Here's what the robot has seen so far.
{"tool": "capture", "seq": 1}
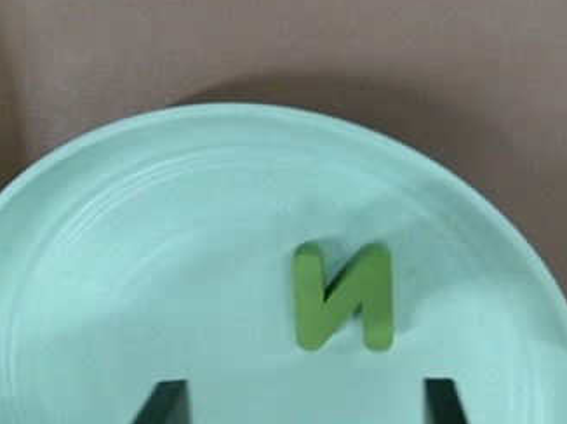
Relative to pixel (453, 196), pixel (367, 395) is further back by 4.5 centimeters.
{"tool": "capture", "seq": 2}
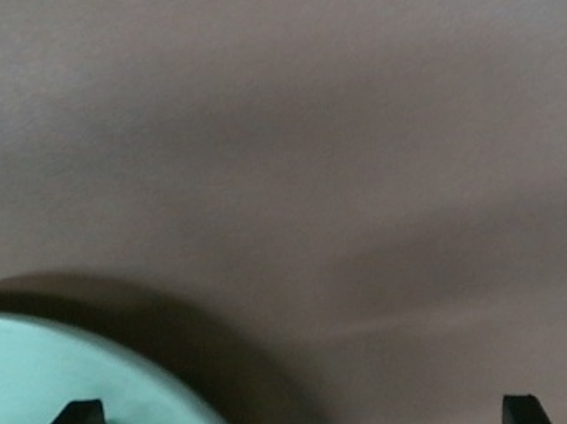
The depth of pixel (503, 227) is 19.9 centimeters.
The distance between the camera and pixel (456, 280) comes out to 20.7 centimeters.
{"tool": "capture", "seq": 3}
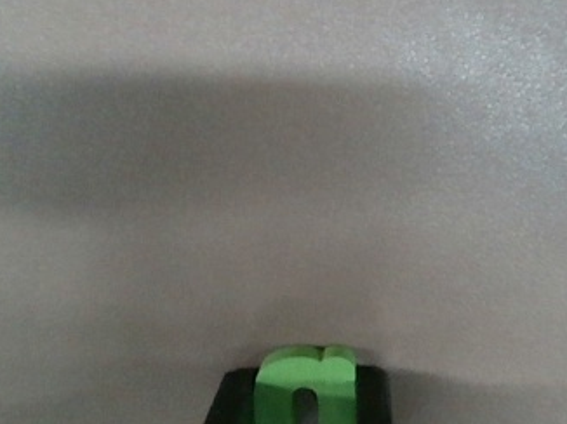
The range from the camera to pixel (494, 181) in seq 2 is 19.5 centimeters.
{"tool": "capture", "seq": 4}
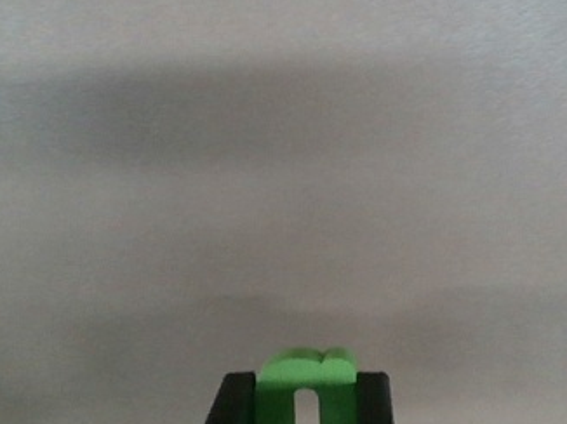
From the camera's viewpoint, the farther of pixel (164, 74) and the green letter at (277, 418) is pixel (164, 74).
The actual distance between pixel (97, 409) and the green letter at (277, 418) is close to 10.5 centimeters.
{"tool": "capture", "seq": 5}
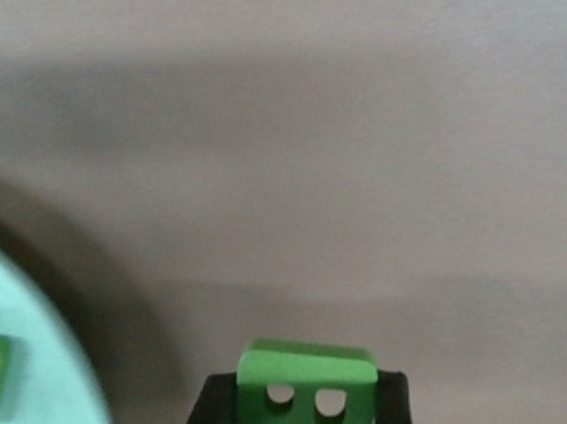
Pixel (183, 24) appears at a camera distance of 20.5 centimeters.
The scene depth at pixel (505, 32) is 19.3 centimeters.
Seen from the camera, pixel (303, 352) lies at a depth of 15.2 centimeters.
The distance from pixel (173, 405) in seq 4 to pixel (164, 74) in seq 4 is 10.9 centimeters.
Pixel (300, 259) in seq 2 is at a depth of 21.4 centimeters.
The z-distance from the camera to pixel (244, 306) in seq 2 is 22.3 centimeters.
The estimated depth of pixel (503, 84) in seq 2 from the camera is 18.7 centimeters.
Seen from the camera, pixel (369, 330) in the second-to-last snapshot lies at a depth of 21.5 centimeters.
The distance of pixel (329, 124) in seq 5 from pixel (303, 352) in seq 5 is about 8.0 centimeters.
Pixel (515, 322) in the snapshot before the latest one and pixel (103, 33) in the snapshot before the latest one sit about 15.5 centimeters from each other.
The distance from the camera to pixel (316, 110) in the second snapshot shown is 20.0 centimeters.
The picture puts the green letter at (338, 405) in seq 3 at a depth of 14.9 centimeters.
